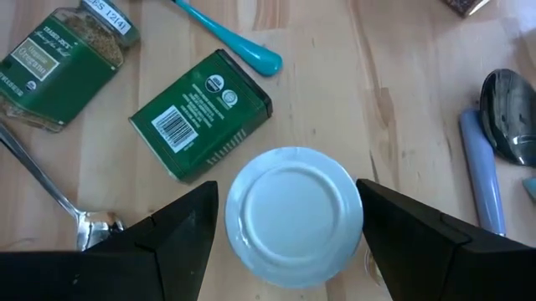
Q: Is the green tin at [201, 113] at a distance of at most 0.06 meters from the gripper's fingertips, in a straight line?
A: Nope
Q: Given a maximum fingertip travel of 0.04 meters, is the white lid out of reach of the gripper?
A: Nope
